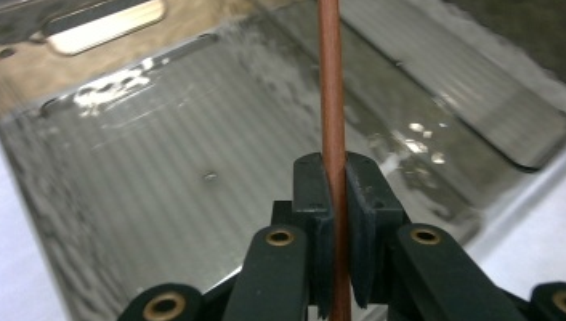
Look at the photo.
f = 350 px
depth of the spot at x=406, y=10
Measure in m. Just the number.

0.334

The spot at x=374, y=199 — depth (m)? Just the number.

0.077

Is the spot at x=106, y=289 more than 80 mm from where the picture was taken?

yes

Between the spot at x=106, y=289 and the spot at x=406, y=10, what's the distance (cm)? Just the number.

33.6

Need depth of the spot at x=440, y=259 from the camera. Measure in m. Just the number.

0.061

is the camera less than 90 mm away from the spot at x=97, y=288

no

